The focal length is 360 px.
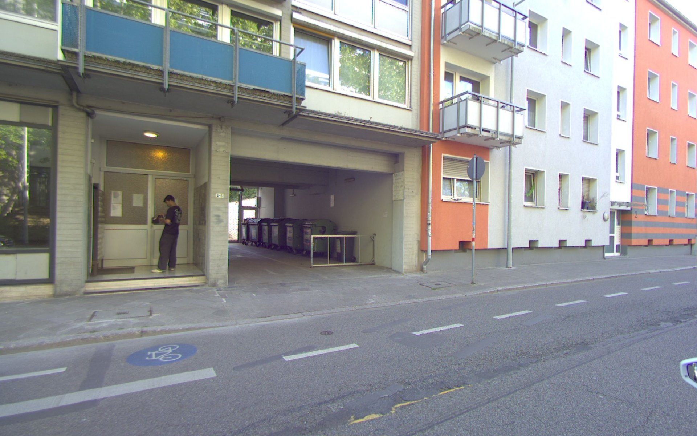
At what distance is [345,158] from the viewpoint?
997 cm

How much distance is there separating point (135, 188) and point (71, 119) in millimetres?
2870

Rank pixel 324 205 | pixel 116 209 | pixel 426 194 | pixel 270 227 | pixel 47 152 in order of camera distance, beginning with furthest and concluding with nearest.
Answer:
pixel 270 227, pixel 324 205, pixel 426 194, pixel 116 209, pixel 47 152

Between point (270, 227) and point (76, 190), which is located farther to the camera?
point (270, 227)

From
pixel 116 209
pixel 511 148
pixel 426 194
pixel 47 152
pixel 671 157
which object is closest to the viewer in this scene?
pixel 47 152

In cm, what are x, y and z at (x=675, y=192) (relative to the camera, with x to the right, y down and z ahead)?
(1793, -151, 1977)

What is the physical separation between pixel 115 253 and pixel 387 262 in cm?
737

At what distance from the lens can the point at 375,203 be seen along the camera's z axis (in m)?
11.7

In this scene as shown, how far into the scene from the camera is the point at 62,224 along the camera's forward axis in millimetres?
6369

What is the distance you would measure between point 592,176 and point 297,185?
13026mm

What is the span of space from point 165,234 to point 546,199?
12913 mm

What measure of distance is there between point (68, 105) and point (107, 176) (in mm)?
2748

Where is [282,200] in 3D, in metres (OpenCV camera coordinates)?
(-3.76, -1.04, 19.48)

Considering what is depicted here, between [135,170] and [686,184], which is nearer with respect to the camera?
[135,170]

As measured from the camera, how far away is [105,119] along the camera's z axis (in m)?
7.37

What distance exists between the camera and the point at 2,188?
51.6 feet

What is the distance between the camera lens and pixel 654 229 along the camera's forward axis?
1843 cm

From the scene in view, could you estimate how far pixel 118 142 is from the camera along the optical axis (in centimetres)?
892

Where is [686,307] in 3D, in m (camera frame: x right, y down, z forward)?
(6.46, 1.61, 6.89)

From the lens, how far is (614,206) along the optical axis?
56.8 ft

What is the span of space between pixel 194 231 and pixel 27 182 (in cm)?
1308

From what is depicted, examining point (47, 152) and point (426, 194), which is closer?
point (47, 152)

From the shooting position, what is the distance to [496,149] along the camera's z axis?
12.1 meters
